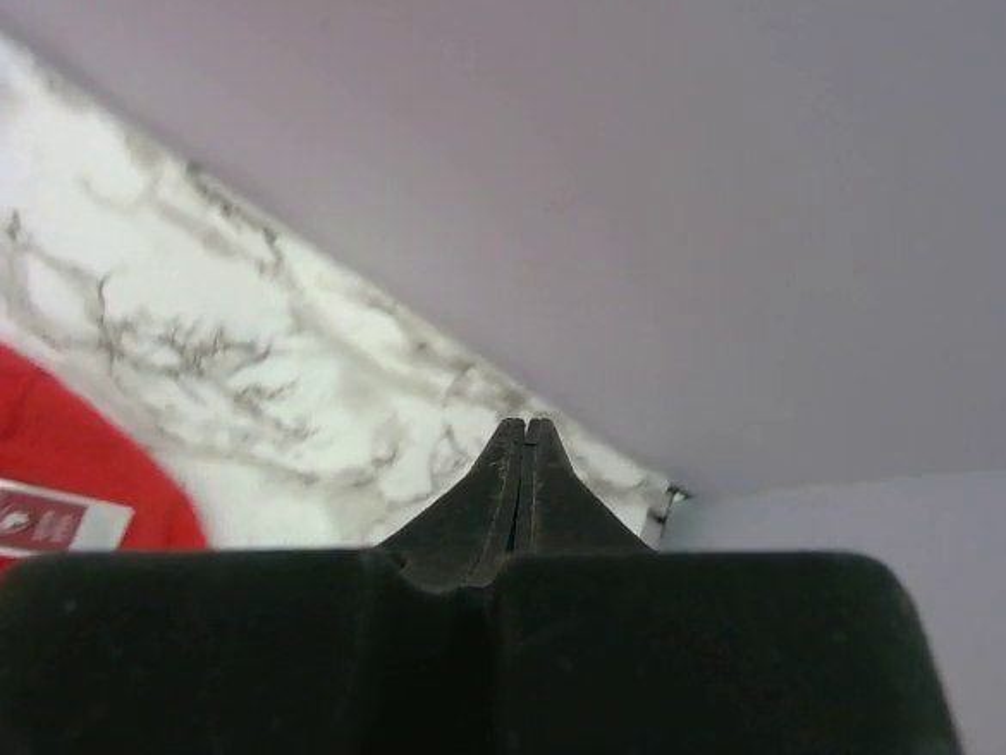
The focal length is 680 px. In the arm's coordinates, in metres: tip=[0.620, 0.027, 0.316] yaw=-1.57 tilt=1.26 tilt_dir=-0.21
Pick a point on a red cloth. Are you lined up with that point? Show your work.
Red cloth: pixel (59, 446)
Spot straight below the gripper: (252, 521)
Offset right in the image ≈ -0.098 m
Offset up in the image ≈ 0.030 m
Image right, in the arm's axes = (cos(yaw), sin(yaw)) = (cos(-1.57), sin(-1.57)) = (0.001, -1.000)
Image up, in the arm's axes = (-sin(yaw), cos(yaw)) = (1.000, 0.001)
Move = offset right × image right + offset up × image up = -0.098 × (0.001, -1.000) + 0.030 × (1.000, 0.001) = (0.030, 0.098) m
Target = tip + move = (0.620, 0.027) + (0.030, 0.098) = (0.650, 0.125) m
Distance to move = √(0.030² + 0.098²) = 0.102 m
Lined up (within 0.02 m)? 0.102 ≥ 0.02, so no
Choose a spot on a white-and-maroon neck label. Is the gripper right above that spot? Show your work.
White-and-maroon neck label: pixel (40, 518)
Spot straight below the gripper: (252, 521)
Offset right in the image ≈ -0.099 m
Offset up in the image ≈ -0.004 m
Image right, in the arm's axes = (cos(yaw), sin(yaw)) = (cos(-1.57), sin(-1.57)) = (0.001, -1.000)
Image up, in the arm's axes = (-sin(yaw), cos(yaw)) = (1.000, 0.001)
Move = offset right × image right + offset up × image up = -0.099 × (0.001, -1.000) + (-0.004) × (1.000, 0.001) = (-0.004, 0.099) m
Target = tip + move = (0.620, 0.027) + (-0.004, 0.099) = (0.616, 0.126) m
Distance to move = √((-0.004)² + 0.099²) = 0.099 m
Lined up (within 0.02 m)? 0.099 ≥ 0.02, so no
